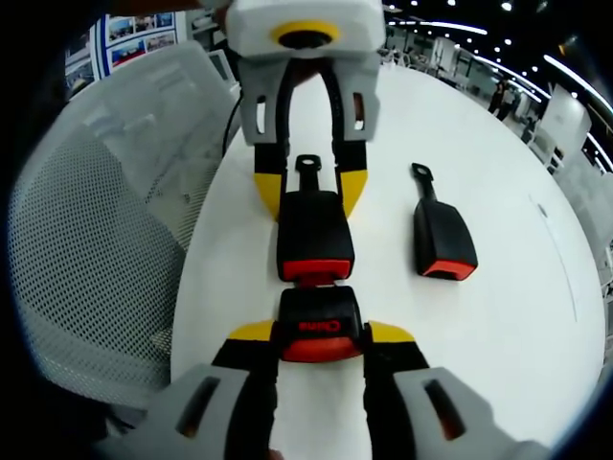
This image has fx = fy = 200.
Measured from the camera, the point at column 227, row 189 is 19.7 cm away.
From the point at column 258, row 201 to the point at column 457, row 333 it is 21.4 cm.
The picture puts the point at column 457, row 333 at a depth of 11.9 cm.
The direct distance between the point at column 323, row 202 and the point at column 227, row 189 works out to 10.9 cm.
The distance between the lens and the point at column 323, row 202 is 15.4 cm.
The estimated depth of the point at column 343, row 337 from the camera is 10.1 cm.
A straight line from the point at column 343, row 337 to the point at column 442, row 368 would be 5.8 cm long.
